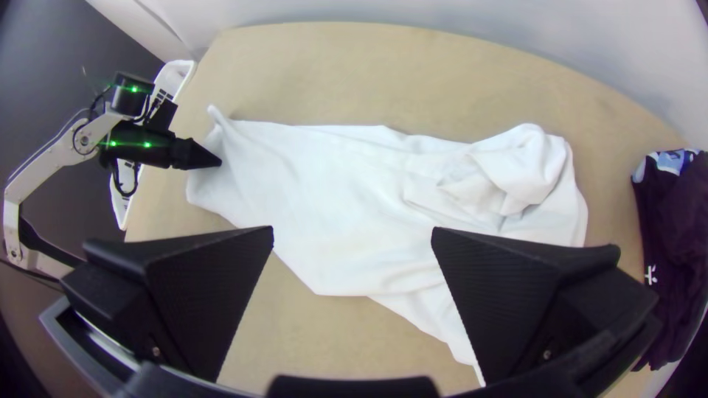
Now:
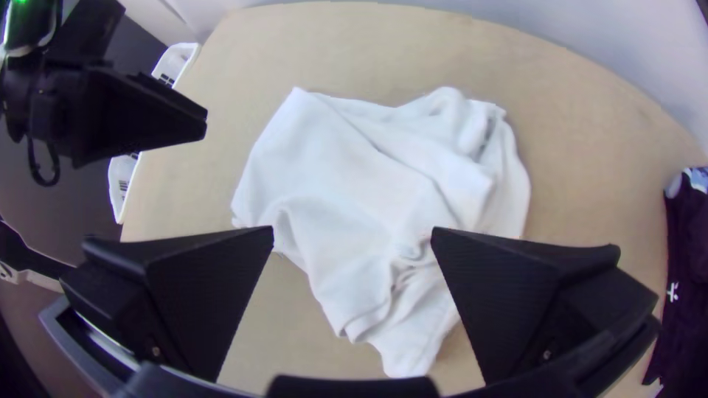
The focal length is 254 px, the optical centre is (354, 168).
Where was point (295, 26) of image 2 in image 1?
[282, 47]
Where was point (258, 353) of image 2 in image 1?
[252, 339]
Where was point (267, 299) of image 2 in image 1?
[259, 287]
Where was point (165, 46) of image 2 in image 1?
[162, 62]
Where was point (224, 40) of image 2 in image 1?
[219, 59]
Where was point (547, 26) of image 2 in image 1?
[509, 32]
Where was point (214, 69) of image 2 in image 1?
[211, 86]
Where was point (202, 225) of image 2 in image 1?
[202, 226]
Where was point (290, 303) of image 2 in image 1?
[280, 289]
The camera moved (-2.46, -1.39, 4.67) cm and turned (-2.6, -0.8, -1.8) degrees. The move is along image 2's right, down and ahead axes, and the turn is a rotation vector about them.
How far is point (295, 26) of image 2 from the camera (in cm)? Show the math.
Match in image 1: (282, 47)
Lens distortion: too large to triangulate
Depth by eye ≈ 39.3 cm
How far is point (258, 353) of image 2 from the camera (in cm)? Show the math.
Match in image 1: (252, 339)
Lens distortion: too large to triangulate
Depth by eye ≈ 24.9 cm
